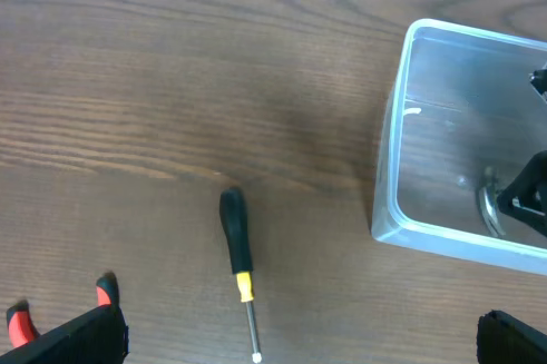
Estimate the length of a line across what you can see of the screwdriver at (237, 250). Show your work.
True size ≈ 15.1 cm
Edges: (229, 189), (254, 362)
Size in the image = sqrt((254 - 229)^2 + (362 - 189)^2) = 175 px
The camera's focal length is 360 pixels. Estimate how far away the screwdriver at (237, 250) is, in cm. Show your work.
Distance = focal length * true size / size in the image = 360 * 15.1 / 175 = 31.1 cm
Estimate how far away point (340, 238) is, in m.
0.338
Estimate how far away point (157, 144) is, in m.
0.355
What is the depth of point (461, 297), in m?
0.328
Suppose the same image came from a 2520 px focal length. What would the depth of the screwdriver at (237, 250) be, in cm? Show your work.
Distance = focal length * true size / size in the image = 2520 * 15.1 / 175 = 217.4 cm
